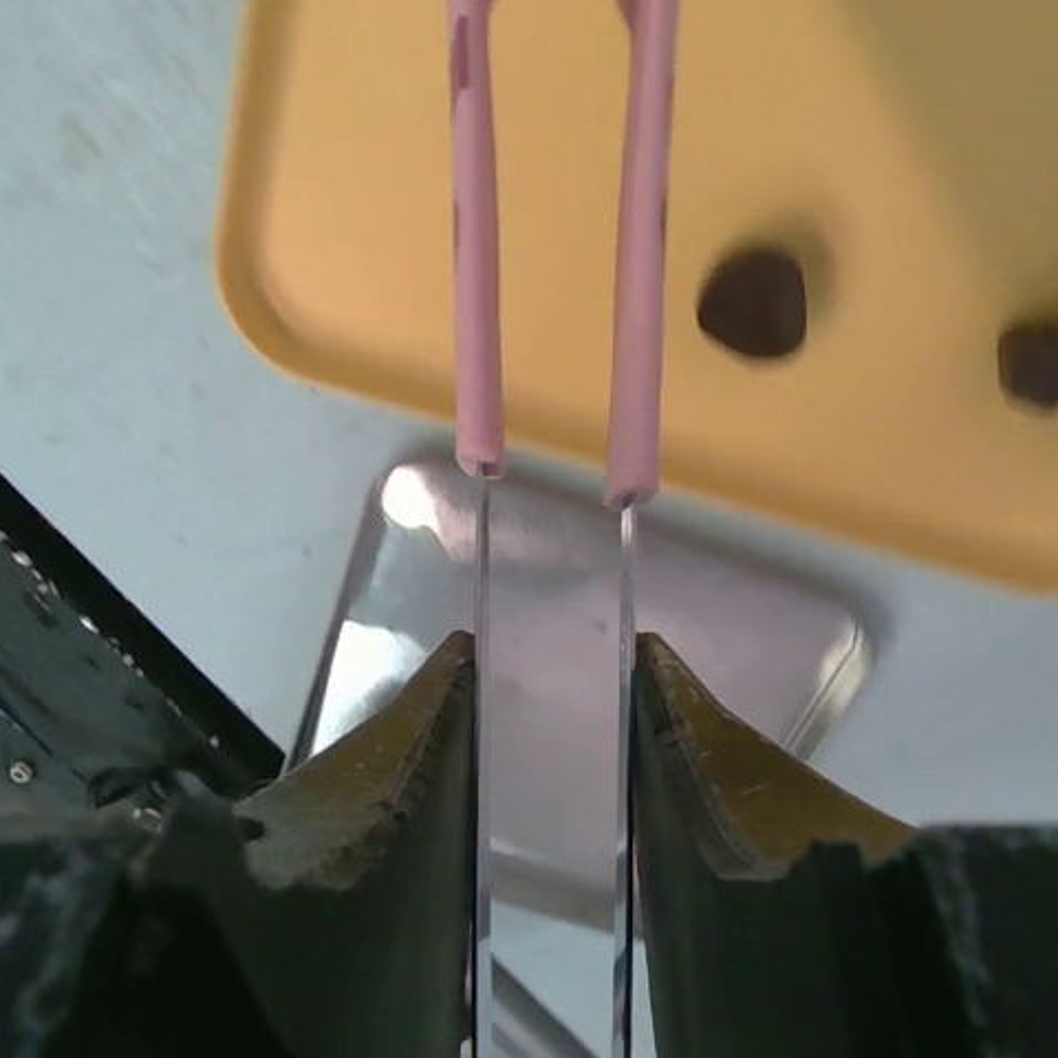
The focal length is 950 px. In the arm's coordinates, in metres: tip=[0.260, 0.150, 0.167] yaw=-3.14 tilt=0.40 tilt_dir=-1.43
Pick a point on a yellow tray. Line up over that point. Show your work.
Yellow tray: pixel (955, 133)
Spot straight below the gripper: (587, 339)
Offset right in the image: about 0.102 m
Offset up in the image: about 0.059 m
Image right, in the arm's axes = (cos(yaw), sin(yaw)) = (cos(-3.14), sin(-3.14)) = (-1.000, -0.002)
Image up, in the arm's axes = (-sin(yaw), cos(yaw)) = (0.002, -1.000)
Move = offset right * image right + offset up * image up = 0.102 * (-1.000, -0.002) + 0.059 * (0.002, -1.000) = (-0.102, -0.059) m
Target = tip + move = (0.260, 0.150) + (-0.102, -0.059) = (0.158, 0.091) m
Distance to move = sqrt((-0.102)^2 + (-0.059)^2) = 0.118 m
Lined up already (within 0.02 m)? 0.118 >= 0.02, so no
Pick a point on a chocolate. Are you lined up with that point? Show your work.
Chocolate: pixel (752, 303)
Spot straight below the gripper: (587, 339)
Offset right in the image: about 0.047 m
Offset up in the image: about 0.017 m
Image right, in the arm's axes = (cos(yaw), sin(yaw)) = (cos(-3.14), sin(-3.14)) = (-1.000, -0.002)
Image up, in the arm's axes = (-sin(yaw), cos(yaw)) = (0.002, -1.000)
Move = offset right * image right + offset up * image up = 0.047 * (-1.000, -0.002) + 0.017 * (0.002, -1.000) = (-0.047, -0.017) m
Target = tip + move = (0.260, 0.150) + (-0.047, -0.017) = (0.213, 0.133) m
Distance to move = sqrt((-0.047)^2 + (-0.017)^2) = 0.050 m
Lined up (within 0.02 m)? 0.050 >= 0.02, so no
